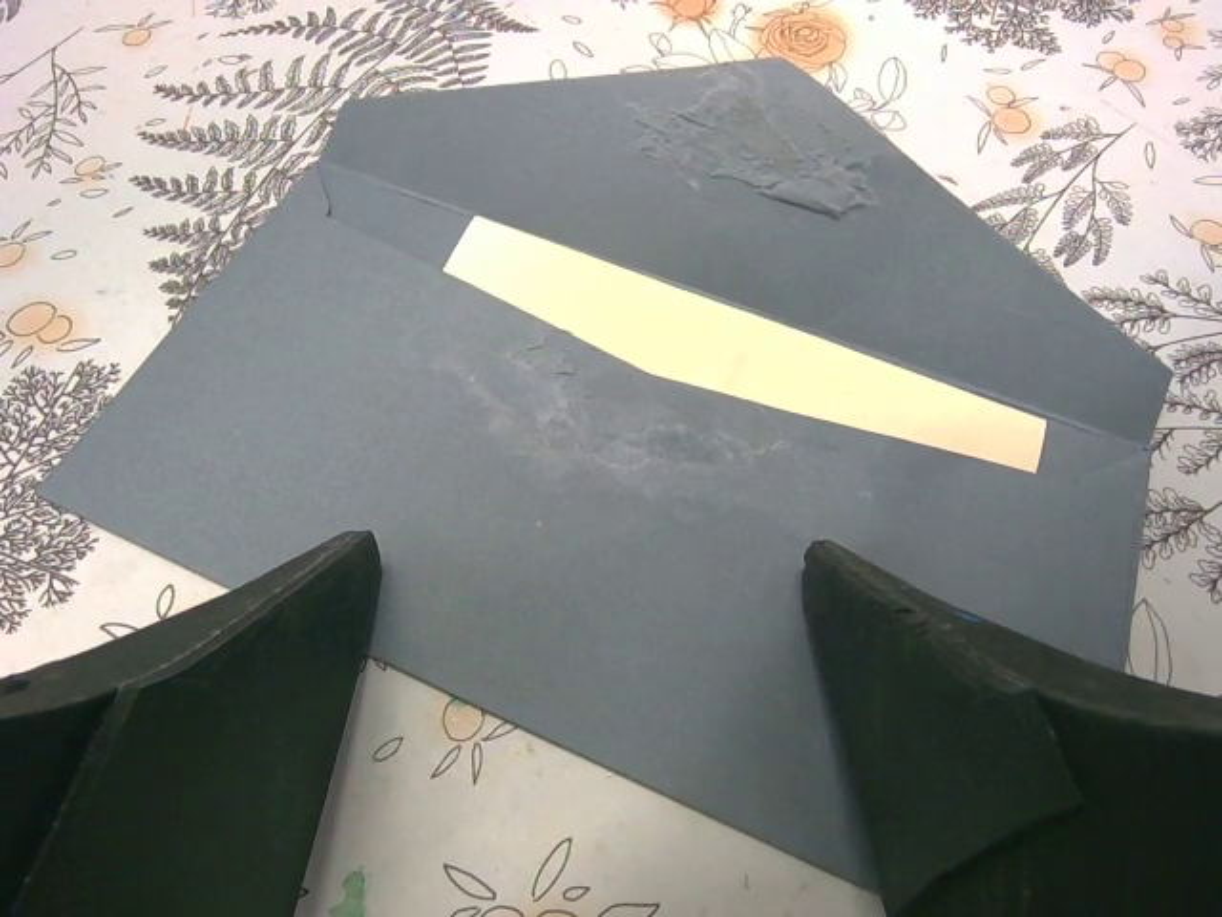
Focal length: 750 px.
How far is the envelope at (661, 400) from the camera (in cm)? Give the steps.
Physical span: about 22.0 cm
Opposite edges: (272, 214), (1128, 624)
Span in the image = sqrt((1128 - 272)^2 + (624 - 214)^2) = 949 px
Depth = focal length * physical span / span in the image = 750 * 22.0 / 949 = 17.4 cm
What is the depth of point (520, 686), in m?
0.142
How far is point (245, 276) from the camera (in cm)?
18.6
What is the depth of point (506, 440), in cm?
16.5
